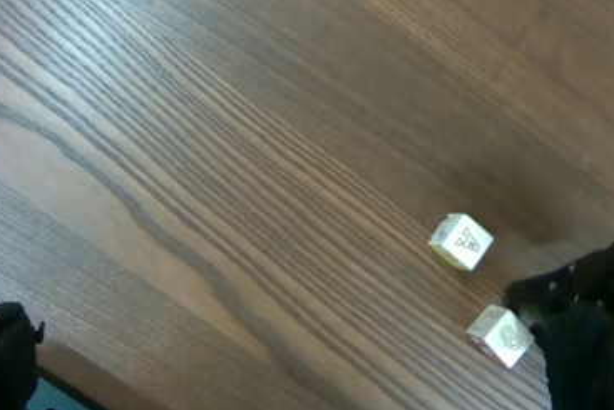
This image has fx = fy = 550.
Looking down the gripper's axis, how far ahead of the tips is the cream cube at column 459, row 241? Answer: Along the tool axis, the cream cube at column 459, row 241 sits beyond the tool tip by 9.8 in.
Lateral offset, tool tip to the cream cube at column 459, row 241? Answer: The horizontal offset in the image from the tool tip to the cream cube at column 459, row 241 is 4.6 in to the right.
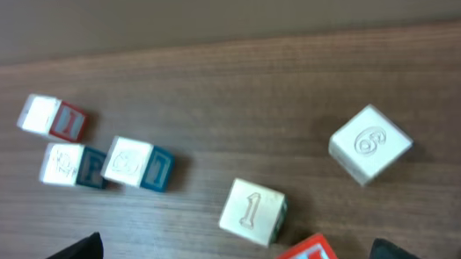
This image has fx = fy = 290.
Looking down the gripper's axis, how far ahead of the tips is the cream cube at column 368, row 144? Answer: Along the tool axis, the cream cube at column 368, row 144 sits beyond the tool tip by 3.0 in.
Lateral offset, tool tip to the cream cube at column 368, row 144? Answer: The horizontal offset in the image from the tool tip to the cream cube at column 368, row 144 is 2.9 in to the right.
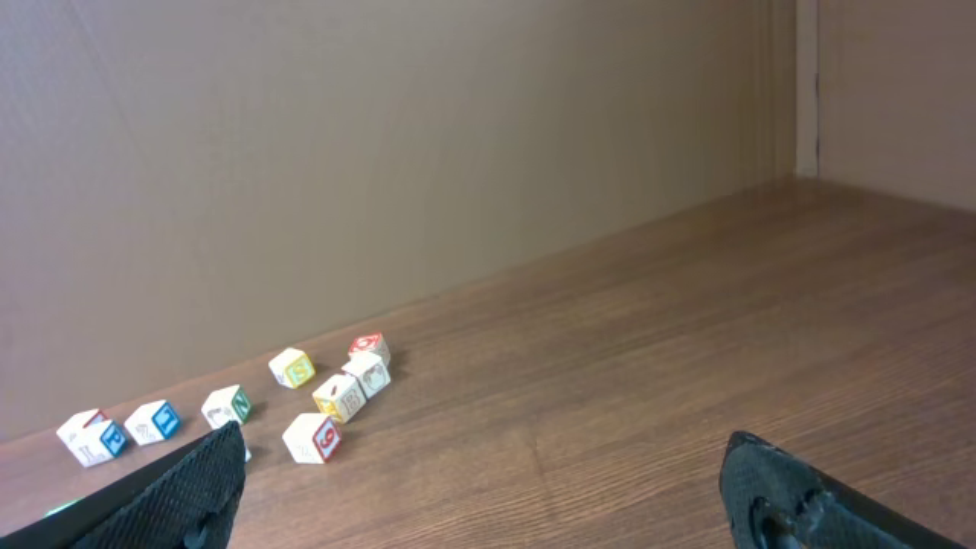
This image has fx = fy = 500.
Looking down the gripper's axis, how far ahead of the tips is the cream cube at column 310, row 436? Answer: Along the tool axis, the cream cube at column 310, row 436 sits beyond the tool tip by 9.2 in.
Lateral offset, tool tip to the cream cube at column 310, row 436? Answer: The horizontal offset in the image from the tool tip to the cream cube at column 310, row 436 is 5.5 in to the left.
